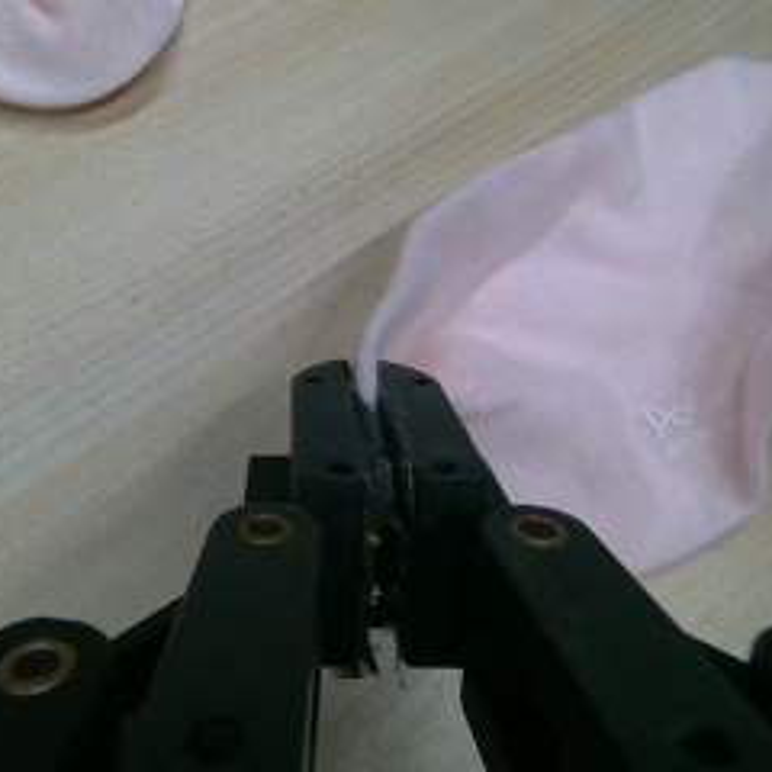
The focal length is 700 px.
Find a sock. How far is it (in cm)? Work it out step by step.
Pixel: (718, 249)
Opposite edges: (590, 127), (764, 454)
Apparent span = sqrt((764 - 590)**2 + (454 - 127)**2) = 370 px
Real span ~ 6.1 cm
Depth = focal length * real span / apparent span = 700 * 6.1 / 370 = 11.5 cm
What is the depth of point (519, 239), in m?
0.116
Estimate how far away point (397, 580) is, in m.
0.079
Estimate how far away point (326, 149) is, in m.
0.137
